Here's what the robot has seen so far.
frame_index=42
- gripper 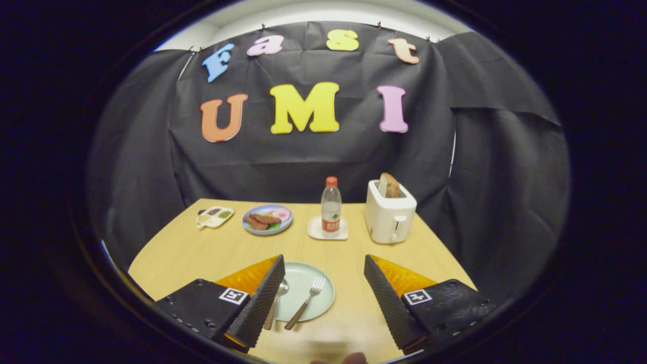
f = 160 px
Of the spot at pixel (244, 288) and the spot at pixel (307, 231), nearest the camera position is the spot at pixel (244, 288).
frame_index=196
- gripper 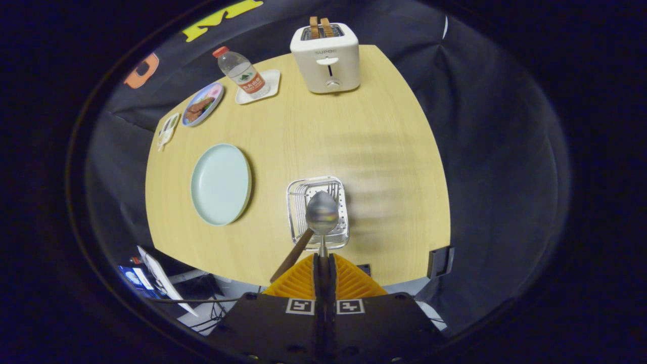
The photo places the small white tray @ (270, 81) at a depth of 0.355 meters.
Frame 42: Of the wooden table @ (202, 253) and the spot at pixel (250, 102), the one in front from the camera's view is the wooden table @ (202, 253).
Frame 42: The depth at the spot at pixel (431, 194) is 0.846 meters.
